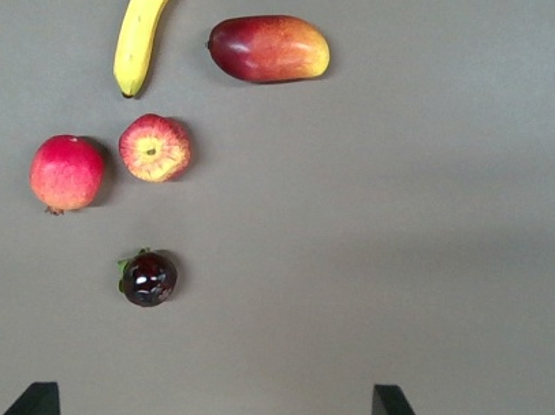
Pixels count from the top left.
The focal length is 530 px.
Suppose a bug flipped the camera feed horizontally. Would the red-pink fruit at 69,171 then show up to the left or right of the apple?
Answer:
Right
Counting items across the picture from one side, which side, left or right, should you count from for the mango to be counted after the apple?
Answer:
Left
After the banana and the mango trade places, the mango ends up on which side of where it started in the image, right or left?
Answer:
Left
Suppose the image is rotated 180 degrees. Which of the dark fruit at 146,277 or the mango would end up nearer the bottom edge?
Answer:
The mango
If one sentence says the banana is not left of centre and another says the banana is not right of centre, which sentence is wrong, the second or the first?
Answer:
The first
